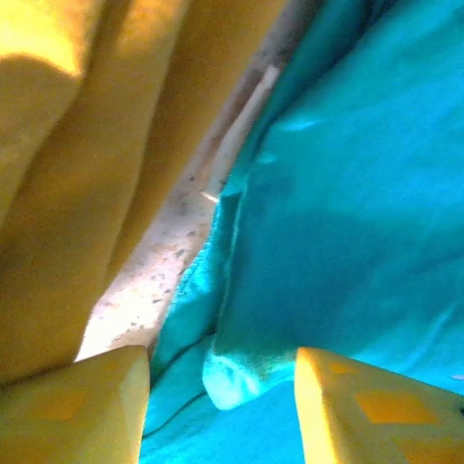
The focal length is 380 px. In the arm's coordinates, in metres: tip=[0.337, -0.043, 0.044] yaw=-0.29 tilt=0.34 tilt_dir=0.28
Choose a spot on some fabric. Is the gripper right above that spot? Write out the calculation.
Fabric: at (369, 241)
Spot straight below the gripper: (194, 312)
Gap right in the picture ≈ 0.059 m
Gap up in the picture ≈ 0.019 m
Picture right, in the arm's axes = (cos(yaw), sin(yaw)) = (cos(-0.29), sin(-0.29)) = (0.958, -0.286)
Picture up, in the arm's axes = (-sin(yaw), cos(yaw)) = (0.286, 0.958)
Move = gap right × picture right + gap up × picture up = 0.059 × (0.958, -0.286) + 0.019 × (0.286, 0.958) = (0.062, 0.001) m
Target = tip + move = (0.337, -0.043) + (0.062, 0.001) = (0.399, -0.042) m
Distance to move = √(0.062² + 0.001²) = 0.062 m
Lined up (within 0.02 m)? 0.062 ≥ 0.02, so no
